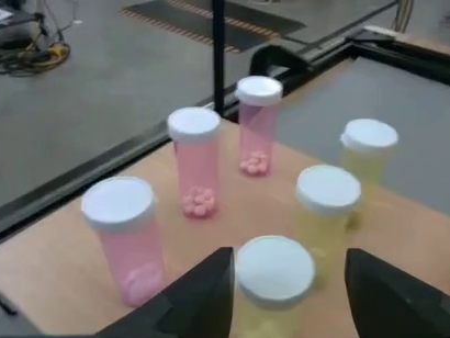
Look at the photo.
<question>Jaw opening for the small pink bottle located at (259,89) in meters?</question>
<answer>0.022 m.</answer>
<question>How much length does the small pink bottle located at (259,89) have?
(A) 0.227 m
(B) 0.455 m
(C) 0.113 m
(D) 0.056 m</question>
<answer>(D)</answer>
